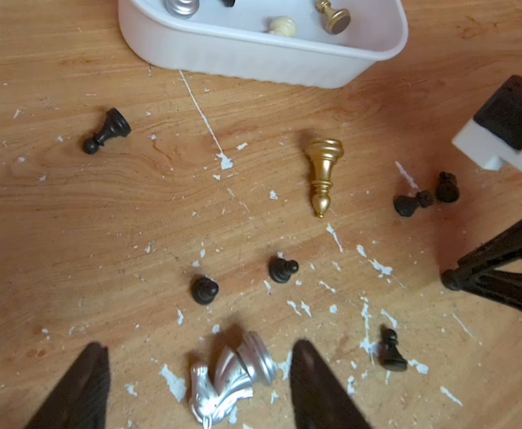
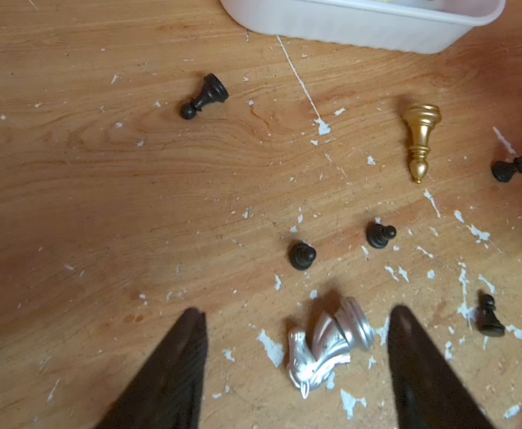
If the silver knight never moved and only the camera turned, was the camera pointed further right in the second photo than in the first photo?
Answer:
no
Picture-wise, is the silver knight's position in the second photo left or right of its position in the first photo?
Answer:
right
